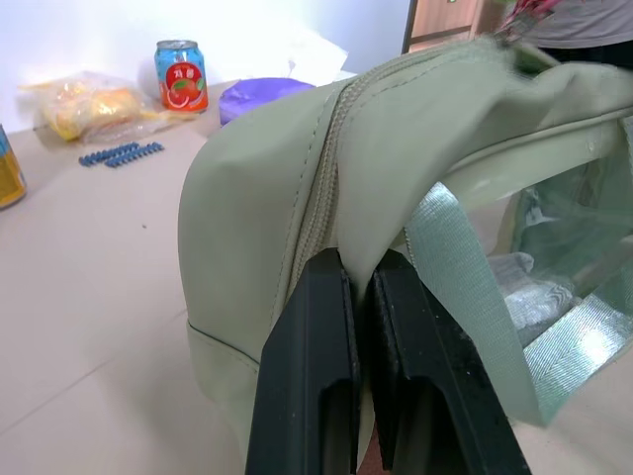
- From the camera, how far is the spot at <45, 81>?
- 467 mm
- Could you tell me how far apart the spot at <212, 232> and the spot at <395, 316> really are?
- 71 mm
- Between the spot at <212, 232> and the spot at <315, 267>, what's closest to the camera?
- The spot at <315, 267>
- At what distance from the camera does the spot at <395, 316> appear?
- 66 mm
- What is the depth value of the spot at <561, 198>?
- 170 mm
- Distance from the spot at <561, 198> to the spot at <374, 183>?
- 128 mm
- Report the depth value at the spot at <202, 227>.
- 121 mm
